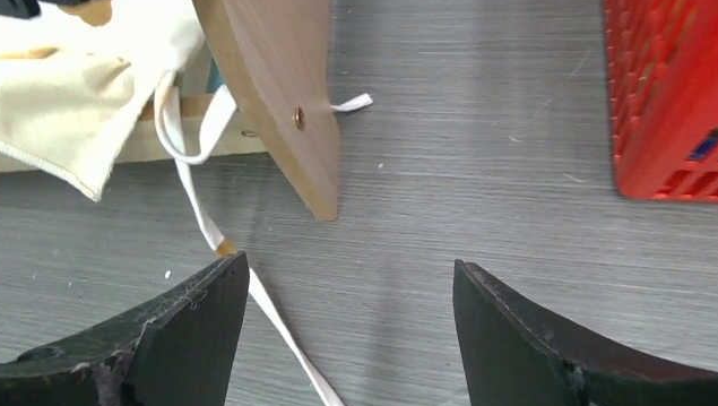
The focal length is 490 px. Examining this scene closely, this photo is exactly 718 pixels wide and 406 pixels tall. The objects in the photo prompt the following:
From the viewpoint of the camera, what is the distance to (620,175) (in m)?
0.301

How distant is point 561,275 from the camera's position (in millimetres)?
305

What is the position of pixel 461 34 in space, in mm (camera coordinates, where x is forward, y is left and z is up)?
(390, -81, 133)

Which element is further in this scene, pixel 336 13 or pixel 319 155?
pixel 336 13

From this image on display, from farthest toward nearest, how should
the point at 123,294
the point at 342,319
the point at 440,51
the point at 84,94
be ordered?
1. the point at 440,51
2. the point at 123,294
3. the point at 342,319
4. the point at 84,94

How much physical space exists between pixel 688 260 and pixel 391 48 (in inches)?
10.13

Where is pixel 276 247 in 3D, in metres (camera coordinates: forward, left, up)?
(0.346, 0.059, -0.031)

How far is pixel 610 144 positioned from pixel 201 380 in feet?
1.033

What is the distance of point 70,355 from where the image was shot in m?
0.074

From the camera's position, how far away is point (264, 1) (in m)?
0.211

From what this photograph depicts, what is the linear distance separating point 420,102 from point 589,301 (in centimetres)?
18.2

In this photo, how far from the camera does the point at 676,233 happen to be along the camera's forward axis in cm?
30.2

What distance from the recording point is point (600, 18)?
1.222 feet

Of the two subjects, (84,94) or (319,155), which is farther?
(319,155)

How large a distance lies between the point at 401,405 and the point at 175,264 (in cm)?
18.9

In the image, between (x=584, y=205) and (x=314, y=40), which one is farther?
(x=584, y=205)

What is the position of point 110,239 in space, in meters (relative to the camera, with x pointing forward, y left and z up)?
(0.373, 0.191, -0.028)

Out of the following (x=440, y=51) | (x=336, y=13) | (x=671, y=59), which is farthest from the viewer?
(x=336, y=13)

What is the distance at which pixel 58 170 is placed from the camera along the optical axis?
0.230 metres

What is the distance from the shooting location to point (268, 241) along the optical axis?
0.349m

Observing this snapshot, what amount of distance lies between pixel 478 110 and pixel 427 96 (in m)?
0.040

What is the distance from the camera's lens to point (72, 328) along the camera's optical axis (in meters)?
0.349

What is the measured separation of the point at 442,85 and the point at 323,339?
20.7 cm
